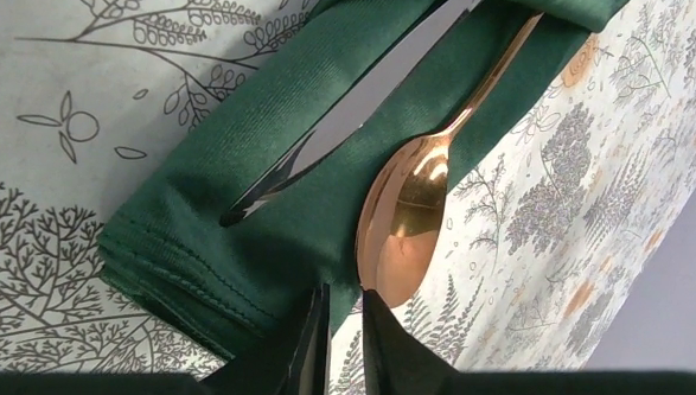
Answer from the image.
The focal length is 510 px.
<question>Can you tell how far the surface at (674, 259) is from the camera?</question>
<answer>About 82.7 centimetres.</answer>
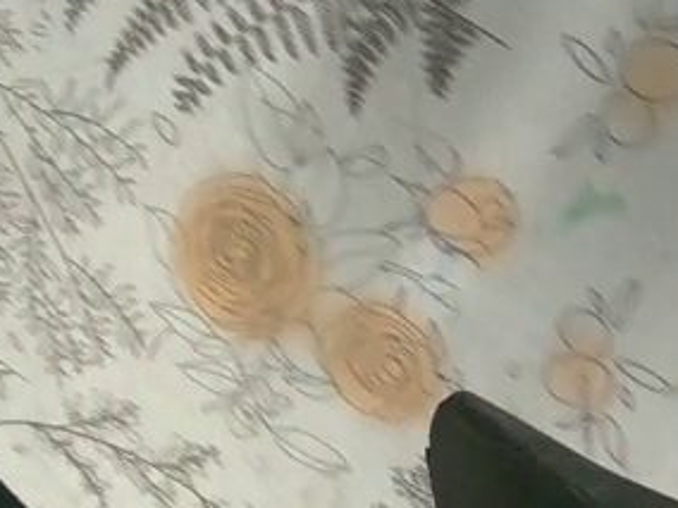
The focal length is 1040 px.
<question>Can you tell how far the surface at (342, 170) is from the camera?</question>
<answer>About 22.8 centimetres.</answer>
